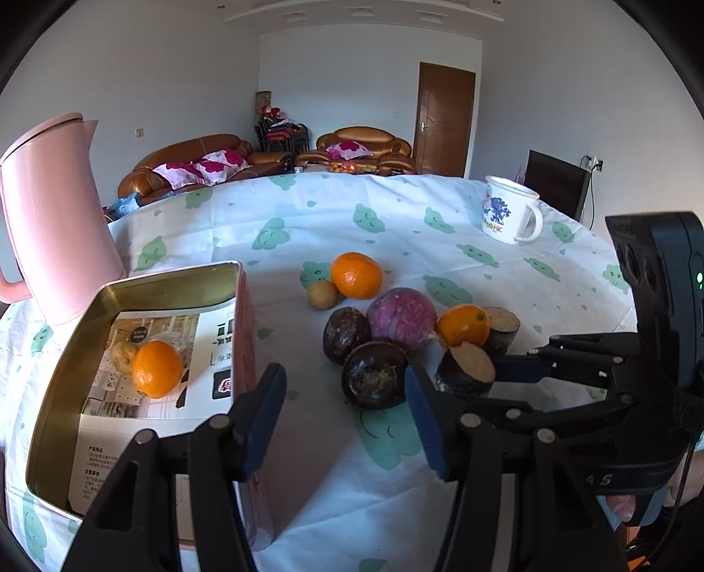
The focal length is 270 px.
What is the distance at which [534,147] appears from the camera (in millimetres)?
1845

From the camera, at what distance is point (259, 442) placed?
0.075 metres

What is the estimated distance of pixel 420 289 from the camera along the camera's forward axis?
0.861ft

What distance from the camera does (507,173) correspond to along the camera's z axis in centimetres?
252.2

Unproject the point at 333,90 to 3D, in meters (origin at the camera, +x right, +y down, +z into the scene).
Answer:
(-0.169, -3.251, 3.224)

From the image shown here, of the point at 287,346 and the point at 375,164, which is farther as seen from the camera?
the point at 375,164

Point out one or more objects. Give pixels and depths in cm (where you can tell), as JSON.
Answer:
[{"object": "open pink tin", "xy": [145, 374], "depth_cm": 13.1}, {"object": "pink kettle", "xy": [53, 211]}, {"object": "white printed mug", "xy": [511, 211], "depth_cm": 34.8}, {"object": "small tan fruit", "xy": [123, 355], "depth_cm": 14.6}]

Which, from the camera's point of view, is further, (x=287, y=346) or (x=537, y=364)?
(x=287, y=346)

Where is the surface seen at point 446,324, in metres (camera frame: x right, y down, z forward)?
(0.067, 0.015, 0.167)

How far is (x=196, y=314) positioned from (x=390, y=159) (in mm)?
3469

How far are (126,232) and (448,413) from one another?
437 mm

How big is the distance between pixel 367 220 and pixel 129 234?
365 millimetres

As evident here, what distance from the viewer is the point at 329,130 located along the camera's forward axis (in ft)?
11.874

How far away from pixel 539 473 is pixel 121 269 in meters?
0.397

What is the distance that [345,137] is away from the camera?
3.308 metres

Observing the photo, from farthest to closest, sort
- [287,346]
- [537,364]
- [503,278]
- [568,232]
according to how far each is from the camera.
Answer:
[568,232], [503,278], [287,346], [537,364]

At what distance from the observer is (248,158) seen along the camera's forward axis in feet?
9.710

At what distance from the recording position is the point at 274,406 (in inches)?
3.78
